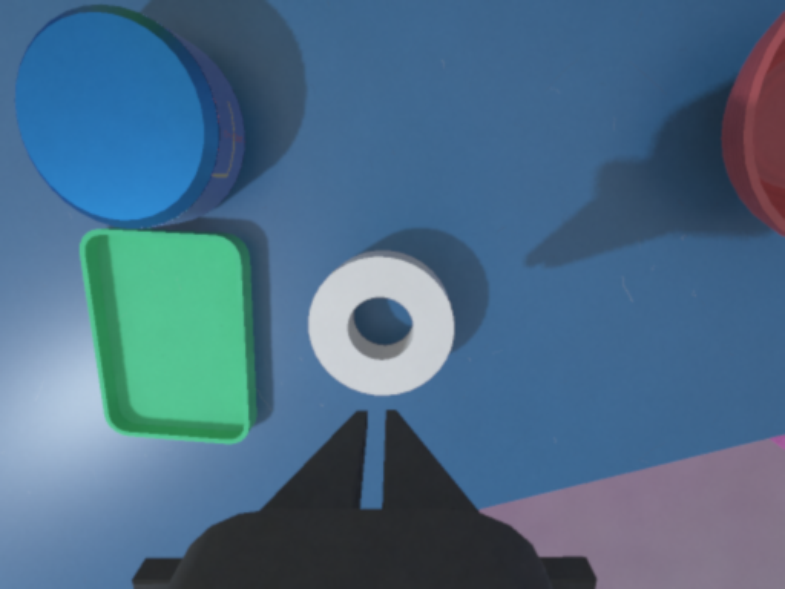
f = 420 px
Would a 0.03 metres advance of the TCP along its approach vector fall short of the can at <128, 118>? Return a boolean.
true
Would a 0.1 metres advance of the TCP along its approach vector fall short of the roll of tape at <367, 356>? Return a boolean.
false
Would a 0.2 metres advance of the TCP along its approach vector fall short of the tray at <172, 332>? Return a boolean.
false
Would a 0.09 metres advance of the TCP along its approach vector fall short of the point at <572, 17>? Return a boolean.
false
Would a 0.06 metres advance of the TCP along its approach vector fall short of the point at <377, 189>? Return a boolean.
true
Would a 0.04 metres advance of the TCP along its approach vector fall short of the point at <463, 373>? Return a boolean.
true
